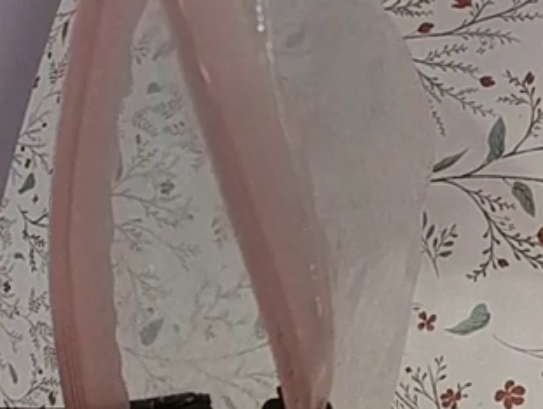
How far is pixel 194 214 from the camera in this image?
459 millimetres

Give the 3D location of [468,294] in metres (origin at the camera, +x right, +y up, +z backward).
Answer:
(0.115, -0.055, -0.336)

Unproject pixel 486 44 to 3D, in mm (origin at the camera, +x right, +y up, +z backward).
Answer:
(139, 100, -356)

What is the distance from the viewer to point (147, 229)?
18.43 inches

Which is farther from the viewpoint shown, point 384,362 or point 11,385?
point 11,385

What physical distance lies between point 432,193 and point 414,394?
12.4 centimetres

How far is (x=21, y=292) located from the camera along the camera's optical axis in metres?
0.58

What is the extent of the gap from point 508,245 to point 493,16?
14.9 centimetres

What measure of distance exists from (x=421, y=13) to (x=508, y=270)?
0.606ft

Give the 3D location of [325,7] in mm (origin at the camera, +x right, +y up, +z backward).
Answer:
(39, 142, -416)

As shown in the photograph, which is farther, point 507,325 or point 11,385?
point 11,385

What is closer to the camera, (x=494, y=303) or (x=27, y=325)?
(x=494, y=303)

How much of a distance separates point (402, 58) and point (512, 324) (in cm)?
18.7

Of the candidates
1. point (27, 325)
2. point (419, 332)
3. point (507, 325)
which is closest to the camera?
point (507, 325)

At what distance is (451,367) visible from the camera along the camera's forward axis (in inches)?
13.14

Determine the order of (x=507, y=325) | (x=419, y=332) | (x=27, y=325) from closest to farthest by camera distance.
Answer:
(x=507, y=325) → (x=419, y=332) → (x=27, y=325)

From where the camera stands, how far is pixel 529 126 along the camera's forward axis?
0.33 metres

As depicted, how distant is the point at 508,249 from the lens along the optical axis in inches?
12.88

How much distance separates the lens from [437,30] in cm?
37.7

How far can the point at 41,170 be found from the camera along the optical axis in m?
0.61

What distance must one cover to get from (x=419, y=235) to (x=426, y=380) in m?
0.09

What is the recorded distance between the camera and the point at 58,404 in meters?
0.52
